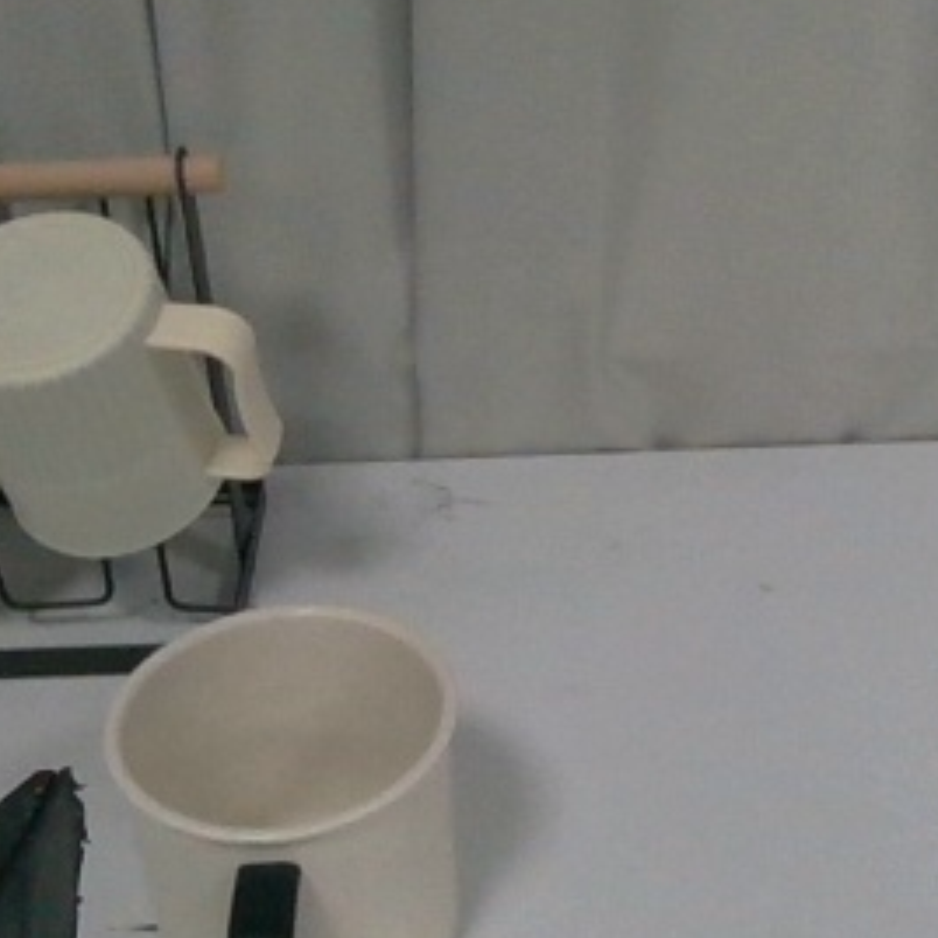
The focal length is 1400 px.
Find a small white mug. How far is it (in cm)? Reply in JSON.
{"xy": [281, 736], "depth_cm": 43.9}
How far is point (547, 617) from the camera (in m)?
0.552
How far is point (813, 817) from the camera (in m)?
0.455
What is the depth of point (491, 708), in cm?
50.5
